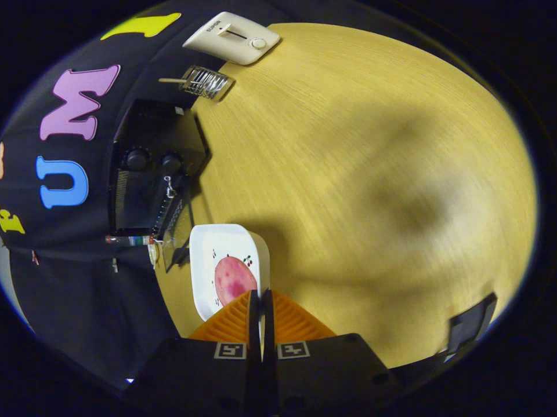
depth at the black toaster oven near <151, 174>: 0.290m
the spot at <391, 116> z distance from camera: 0.144m
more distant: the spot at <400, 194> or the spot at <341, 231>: The spot at <341, 231>
